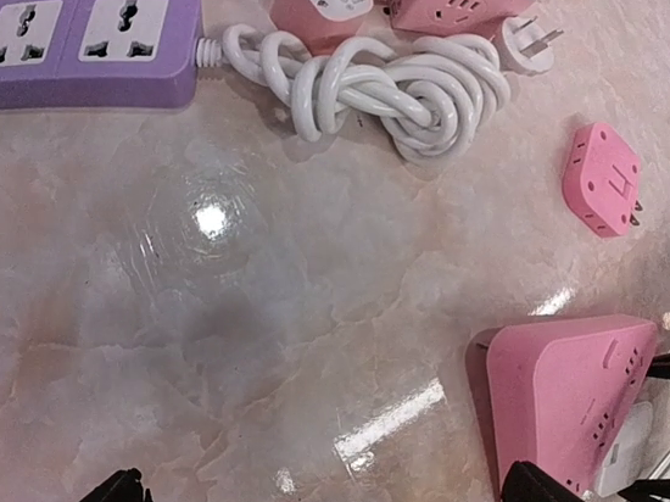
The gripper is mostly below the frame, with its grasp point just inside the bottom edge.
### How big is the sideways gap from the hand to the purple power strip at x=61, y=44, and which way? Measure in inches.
Left by 4.2 in

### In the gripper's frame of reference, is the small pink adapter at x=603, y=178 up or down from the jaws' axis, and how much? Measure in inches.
Up by 1.9 in

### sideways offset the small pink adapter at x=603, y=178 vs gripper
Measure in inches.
Right by 6.8 in

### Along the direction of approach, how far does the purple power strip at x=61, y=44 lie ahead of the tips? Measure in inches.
4.1 in

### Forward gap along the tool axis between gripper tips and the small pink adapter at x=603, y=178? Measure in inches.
6.2 in

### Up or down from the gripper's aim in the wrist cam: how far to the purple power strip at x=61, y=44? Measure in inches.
Up by 4.5 in

